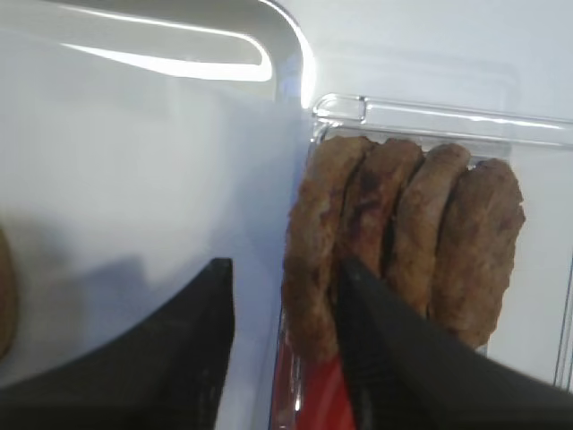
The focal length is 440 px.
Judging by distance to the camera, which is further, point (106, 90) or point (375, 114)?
point (375, 114)

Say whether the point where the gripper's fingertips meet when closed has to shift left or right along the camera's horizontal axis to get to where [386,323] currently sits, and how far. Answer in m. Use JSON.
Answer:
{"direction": "right", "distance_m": 0.019}

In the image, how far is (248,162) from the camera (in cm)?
20.9

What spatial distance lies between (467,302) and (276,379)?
3.71 inches

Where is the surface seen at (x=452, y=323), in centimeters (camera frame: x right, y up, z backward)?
(6.4, -4.8, -17.3)

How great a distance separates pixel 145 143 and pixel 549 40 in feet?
0.727

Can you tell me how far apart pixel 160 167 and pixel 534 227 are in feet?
0.683

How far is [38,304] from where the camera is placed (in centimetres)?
19.6

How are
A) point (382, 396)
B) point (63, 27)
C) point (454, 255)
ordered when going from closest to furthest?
point (382, 396), point (454, 255), point (63, 27)

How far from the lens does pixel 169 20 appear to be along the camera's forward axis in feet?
0.645

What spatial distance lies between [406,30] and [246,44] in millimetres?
82

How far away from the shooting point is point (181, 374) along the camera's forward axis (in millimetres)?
67

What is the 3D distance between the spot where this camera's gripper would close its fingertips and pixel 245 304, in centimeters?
9.8

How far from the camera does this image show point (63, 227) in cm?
19.5

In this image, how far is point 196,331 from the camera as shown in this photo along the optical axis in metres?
0.079

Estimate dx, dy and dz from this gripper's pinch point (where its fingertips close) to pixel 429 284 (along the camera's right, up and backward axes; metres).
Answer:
(0.053, -0.006, -0.043)

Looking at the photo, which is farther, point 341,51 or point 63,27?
point 341,51

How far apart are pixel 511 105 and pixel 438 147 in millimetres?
84

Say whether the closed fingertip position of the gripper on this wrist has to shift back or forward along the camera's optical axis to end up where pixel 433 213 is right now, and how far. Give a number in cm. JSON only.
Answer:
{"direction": "forward", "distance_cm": 4.0}

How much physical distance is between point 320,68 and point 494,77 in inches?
3.84

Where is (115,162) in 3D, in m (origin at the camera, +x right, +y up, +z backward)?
(-0.078, 0.017, -0.197)

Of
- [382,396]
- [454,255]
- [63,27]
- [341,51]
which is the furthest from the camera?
[341,51]

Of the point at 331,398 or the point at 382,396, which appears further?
the point at 331,398

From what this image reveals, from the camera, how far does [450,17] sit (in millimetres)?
228

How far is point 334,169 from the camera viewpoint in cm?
15.5

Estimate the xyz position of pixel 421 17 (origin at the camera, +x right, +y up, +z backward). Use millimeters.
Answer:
(67, 94, -224)

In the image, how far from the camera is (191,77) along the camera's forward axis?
201 millimetres
